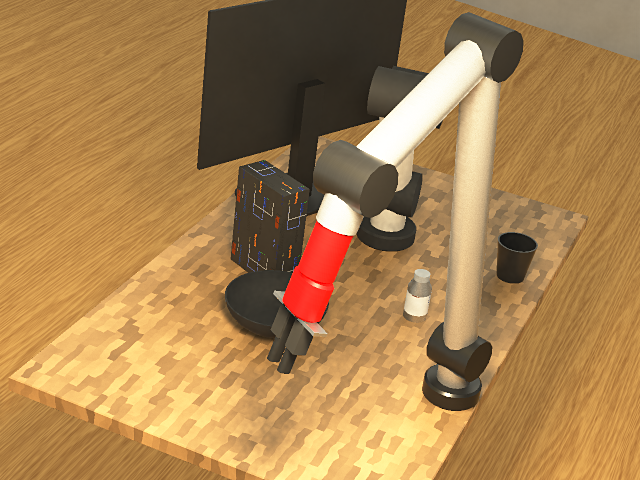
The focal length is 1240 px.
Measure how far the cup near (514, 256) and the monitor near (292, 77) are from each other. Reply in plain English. Somewhere around 0.59 metres.
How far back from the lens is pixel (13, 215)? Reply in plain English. Roughly 3.91 metres.
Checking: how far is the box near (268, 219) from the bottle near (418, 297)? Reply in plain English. About 0.32 metres.
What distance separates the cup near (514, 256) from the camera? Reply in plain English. Its depth is about 2.50 metres.
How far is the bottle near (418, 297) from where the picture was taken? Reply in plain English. The depth is 2.35 metres.
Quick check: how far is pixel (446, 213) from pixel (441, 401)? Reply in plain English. Best guess: 0.73 metres.
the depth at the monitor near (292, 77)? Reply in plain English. Maybe 2.58 metres.
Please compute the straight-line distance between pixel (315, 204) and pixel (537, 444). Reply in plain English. Close to 0.96 metres.
